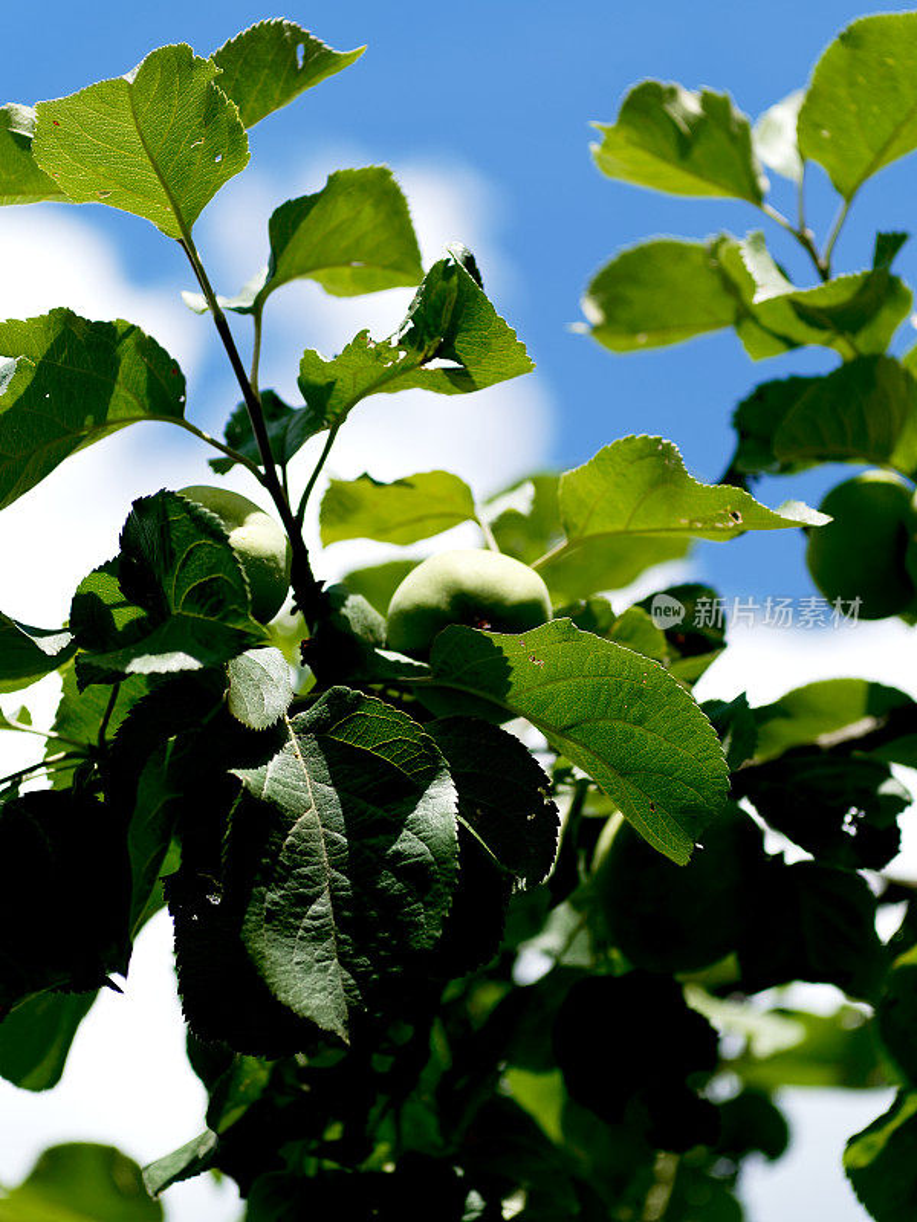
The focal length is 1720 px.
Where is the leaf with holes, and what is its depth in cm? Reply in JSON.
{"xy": [598, 718], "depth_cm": 42.8}
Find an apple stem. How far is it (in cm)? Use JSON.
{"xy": [272, 480], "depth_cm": 48.0}
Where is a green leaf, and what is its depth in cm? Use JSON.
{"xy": [350, 856], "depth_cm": 39.6}
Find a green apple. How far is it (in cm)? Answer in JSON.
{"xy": [465, 598], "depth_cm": 50.2}
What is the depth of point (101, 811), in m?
0.429
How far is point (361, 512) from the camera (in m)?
0.601
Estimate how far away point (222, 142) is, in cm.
44.2
